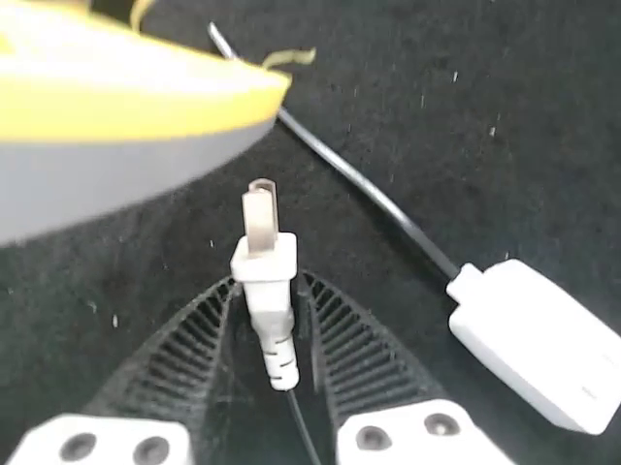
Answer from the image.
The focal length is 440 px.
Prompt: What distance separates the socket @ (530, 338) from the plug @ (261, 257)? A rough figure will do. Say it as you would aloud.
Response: Eighty-three millimetres.

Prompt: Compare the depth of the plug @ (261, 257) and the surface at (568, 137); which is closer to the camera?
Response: The plug @ (261, 257).

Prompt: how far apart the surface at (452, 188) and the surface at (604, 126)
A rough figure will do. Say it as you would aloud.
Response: Sixty-four millimetres.

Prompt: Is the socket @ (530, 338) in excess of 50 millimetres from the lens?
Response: Yes.

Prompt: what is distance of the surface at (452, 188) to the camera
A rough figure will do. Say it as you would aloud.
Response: One hundred sixty-one millimetres.

